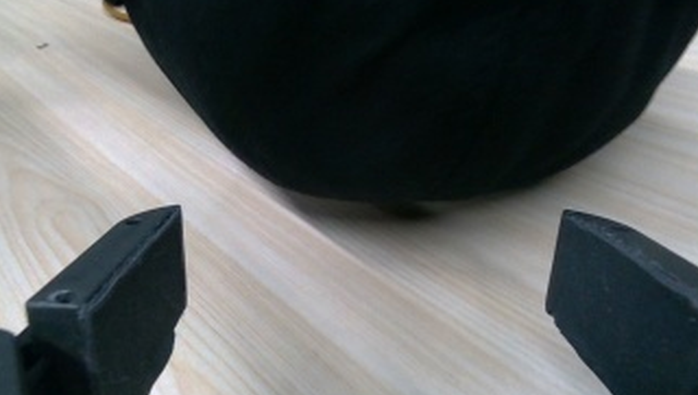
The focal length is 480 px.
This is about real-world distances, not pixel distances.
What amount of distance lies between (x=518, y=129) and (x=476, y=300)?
0.06m

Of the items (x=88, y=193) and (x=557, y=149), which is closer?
(x=557, y=149)

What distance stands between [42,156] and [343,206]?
168mm

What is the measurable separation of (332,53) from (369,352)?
0.09 meters

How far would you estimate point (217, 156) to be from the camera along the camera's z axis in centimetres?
22.3

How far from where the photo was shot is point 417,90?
12.1 centimetres

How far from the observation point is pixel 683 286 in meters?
0.07

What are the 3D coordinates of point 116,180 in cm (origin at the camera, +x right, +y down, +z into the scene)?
(-11.0, -0.8, 21.8)

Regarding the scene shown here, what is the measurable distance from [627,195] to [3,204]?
0.27 metres

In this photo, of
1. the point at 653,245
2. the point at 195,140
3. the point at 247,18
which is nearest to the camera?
the point at 653,245

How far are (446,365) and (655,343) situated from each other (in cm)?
7.5

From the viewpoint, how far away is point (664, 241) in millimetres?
165

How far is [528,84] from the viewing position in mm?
124

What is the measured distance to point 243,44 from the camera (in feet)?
0.39

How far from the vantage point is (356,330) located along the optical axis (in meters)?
0.15

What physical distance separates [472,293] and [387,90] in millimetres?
75

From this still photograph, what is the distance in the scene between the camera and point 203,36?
0.12m

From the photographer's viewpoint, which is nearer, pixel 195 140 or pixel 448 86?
pixel 448 86

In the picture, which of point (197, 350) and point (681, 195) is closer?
point (197, 350)

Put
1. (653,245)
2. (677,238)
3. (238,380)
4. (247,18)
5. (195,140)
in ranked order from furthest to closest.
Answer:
(195,140), (677,238), (238,380), (247,18), (653,245)

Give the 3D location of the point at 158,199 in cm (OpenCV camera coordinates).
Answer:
(-8.5, 0.1, 20.5)

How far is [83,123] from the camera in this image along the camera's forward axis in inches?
10.09

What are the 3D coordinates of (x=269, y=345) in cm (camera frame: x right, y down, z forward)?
(-2.6, 4.7, 15.0)
